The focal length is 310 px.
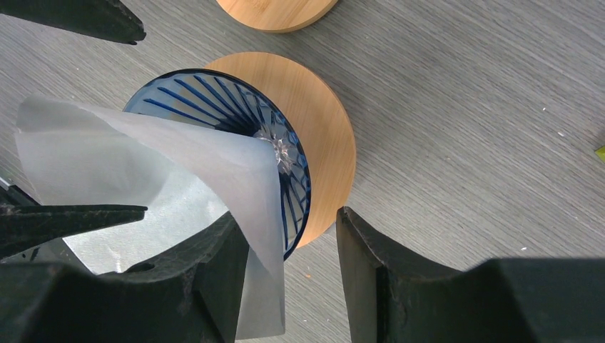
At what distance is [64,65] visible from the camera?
1.041ft

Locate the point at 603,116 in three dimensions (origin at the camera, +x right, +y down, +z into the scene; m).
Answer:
(0.210, -0.040, 0.211)

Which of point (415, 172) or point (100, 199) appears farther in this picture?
point (415, 172)

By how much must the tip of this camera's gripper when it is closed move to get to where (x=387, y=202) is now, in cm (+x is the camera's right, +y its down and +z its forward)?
(7.8, 0.5, 11.3)

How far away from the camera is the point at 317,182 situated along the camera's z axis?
0.567 ft

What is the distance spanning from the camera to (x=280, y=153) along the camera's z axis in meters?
0.130

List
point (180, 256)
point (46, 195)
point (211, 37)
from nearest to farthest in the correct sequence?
point (180, 256) → point (46, 195) → point (211, 37)

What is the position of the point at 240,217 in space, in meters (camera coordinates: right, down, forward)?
(-0.021, 0.015, 0.112)

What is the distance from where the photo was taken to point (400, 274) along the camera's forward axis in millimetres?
66

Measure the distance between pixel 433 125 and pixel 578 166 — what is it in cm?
10.5

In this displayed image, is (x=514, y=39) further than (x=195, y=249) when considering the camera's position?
Yes

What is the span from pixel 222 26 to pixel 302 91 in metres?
0.147

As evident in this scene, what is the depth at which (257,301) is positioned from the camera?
0.414ft

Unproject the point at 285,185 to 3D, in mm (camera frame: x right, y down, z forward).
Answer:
(-5, 4, 129)

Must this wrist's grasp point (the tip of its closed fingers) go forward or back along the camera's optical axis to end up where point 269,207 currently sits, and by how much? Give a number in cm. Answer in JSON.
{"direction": "back", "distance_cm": 2.6}

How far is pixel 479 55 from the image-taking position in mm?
222

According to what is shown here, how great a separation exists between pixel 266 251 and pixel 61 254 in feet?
1.275

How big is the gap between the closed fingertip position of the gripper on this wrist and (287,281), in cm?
17.9

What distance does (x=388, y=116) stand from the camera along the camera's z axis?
0.247 metres

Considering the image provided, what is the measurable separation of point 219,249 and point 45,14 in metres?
0.115

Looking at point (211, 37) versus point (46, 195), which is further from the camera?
point (211, 37)

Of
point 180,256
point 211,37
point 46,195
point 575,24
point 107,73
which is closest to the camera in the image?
point 180,256

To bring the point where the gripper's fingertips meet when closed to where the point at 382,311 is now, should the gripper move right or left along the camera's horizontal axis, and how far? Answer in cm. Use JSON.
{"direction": "right", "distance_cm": 2.2}

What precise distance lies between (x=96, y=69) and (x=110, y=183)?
24.7cm

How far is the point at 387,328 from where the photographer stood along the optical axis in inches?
2.63

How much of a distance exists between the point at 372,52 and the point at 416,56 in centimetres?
3.3

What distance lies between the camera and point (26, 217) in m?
0.081
